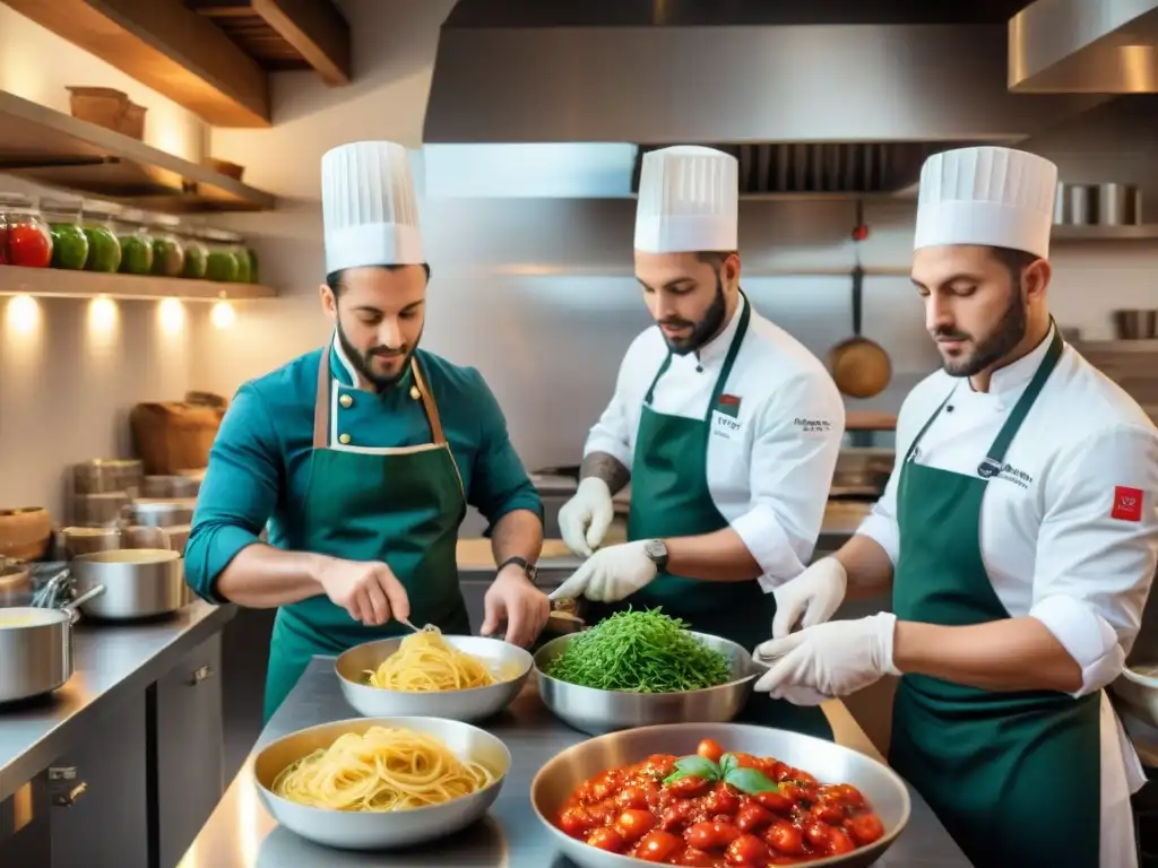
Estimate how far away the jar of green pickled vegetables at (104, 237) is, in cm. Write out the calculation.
Edges: (97, 203), (101, 272)
True size ≈ 18.1 cm
Apparent size = √((101 - 97)² + (272 - 203)²) = 69 px
Focal length ≈ 1190 px
Distance from the camera = focal length × true size / apparent size = 1190 × 18.1 / 69 = 312.2 cm
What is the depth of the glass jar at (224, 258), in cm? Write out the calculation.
Edges: (222, 240), (222, 282)
True size ≈ 15.8 cm
Apparent size = 282 - 240 = 42 px
Distance from the camera = focal length × true size / apparent size = 1190 × 15.8 / 42 = 447.7 cm
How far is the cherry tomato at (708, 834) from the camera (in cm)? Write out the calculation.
Edges: (684, 833), (739, 833)
True size ≈ 6.2 cm
Apparent size = 739 - 684 = 55 px
Distance from the camera = focal length × true size / apparent size = 1190 × 6.2 / 55 = 134.1 cm
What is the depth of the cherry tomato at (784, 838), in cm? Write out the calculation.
Edges: (764, 838), (802, 838)
True size ≈ 4.3 cm
Apparent size = 802 - 764 = 38 px
Distance from the camera = focal length × true size / apparent size = 1190 × 4.3 / 38 = 134.7 cm
